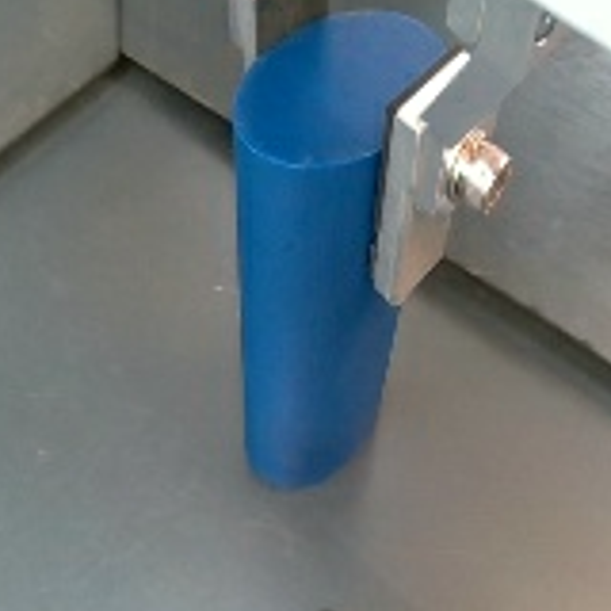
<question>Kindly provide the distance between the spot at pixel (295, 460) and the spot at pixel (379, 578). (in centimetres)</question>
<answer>I get 3.6 centimetres.</answer>
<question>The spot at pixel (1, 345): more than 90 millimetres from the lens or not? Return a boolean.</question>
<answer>True</answer>
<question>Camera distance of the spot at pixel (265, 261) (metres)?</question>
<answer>Around 0.137 metres.</answer>
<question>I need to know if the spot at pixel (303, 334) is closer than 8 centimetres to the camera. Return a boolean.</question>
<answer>False</answer>
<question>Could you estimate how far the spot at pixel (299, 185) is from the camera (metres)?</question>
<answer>I'd say 0.123 metres.</answer>
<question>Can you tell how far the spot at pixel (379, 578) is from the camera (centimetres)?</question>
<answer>Depth: 17.8 centimetres.</answer>
